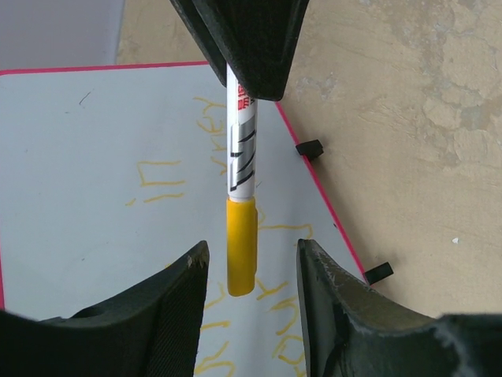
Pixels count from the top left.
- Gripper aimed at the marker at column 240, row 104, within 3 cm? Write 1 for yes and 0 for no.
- 0
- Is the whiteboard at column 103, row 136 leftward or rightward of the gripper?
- Left, judging by the image.
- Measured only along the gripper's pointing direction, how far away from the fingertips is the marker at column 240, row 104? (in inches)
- 0.5 in forward.
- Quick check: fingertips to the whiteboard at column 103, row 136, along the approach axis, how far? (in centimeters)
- Around 18.0 cm to go.
